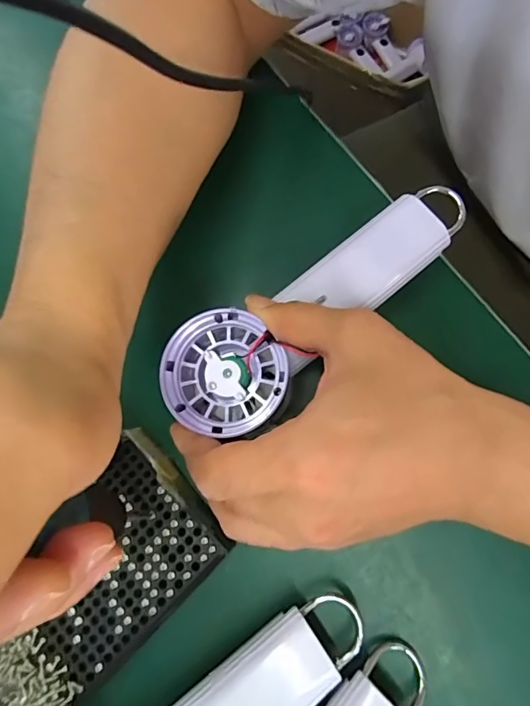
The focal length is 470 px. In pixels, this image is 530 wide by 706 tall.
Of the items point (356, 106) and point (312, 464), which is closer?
point (312, 464)

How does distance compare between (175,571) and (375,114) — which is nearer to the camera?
(175,571)

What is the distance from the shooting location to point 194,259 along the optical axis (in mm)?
296

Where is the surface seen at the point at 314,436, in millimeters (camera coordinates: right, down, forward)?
(20, 31, 179)

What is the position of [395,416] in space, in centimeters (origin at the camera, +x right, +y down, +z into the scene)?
(5.2, 2.4, 18.2)

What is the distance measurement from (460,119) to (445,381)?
0.760 feet

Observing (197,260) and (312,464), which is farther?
(197,260)

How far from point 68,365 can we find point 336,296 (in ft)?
0.468

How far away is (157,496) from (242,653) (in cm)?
8.9

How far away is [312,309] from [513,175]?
0.235 metres

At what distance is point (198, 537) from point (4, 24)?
39.7 cm

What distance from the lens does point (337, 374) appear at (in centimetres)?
19.7

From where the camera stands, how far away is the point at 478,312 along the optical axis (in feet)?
0.893

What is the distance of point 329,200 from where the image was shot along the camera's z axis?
300 millimetres

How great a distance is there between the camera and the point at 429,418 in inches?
7.19

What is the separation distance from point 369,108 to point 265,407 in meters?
0.633

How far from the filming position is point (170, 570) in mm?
266

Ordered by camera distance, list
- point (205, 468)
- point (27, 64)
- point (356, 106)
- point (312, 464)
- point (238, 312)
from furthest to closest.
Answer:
1. point (356, 106)
2. point (27, 64)
3. point (238, 312)
4. point (205, 468)
5. point (312, 464)

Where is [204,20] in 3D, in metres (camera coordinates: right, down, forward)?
(-0.031, -0.176, 0.233)

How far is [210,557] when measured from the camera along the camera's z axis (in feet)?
0.871

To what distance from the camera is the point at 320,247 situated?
30.3 centimetres

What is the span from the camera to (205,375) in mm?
244

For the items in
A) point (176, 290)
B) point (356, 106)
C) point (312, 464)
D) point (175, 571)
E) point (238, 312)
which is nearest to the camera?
point (312, 464)
